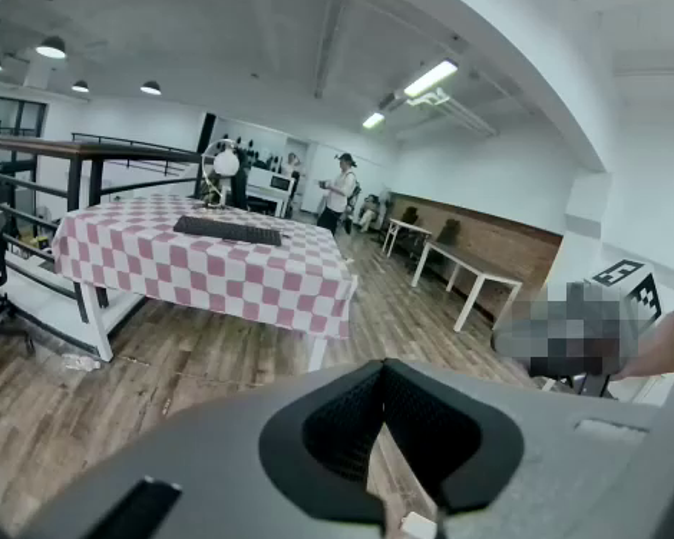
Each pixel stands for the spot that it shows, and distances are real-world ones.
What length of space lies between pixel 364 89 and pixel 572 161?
452.8 cm

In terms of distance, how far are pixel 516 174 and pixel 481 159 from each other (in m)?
0.900

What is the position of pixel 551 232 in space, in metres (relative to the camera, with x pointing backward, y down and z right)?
(-1.842, -0.408, 2.580)

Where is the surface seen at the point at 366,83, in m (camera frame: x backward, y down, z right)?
(-3.803, -4.060, 0.465)

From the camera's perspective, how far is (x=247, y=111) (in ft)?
18.172

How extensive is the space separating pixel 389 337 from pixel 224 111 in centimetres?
753.3

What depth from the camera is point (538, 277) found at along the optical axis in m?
2.009

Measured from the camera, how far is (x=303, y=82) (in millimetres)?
4729

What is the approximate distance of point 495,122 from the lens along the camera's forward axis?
264.7 centimetres

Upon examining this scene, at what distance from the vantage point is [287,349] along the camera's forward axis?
1518mm

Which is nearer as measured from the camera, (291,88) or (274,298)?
(274,298)

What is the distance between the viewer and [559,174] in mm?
1671

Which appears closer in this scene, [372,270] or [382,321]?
[382,321]

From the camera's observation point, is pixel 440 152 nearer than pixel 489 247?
No

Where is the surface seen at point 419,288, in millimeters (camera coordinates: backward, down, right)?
(-3273, 324, 1287)

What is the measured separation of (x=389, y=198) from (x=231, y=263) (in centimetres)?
640.2

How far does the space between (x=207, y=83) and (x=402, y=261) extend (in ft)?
23.877

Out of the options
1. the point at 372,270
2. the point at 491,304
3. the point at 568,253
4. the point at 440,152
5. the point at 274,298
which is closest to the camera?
the point at 274,298

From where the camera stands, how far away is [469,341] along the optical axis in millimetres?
2066

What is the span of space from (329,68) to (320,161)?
2.944m

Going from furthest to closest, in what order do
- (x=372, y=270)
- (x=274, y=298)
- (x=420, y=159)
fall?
(x=420, y=159) > (x=372, y=270) > (x=274, y=298)

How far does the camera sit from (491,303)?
2686 mm

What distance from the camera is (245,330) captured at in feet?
5.176
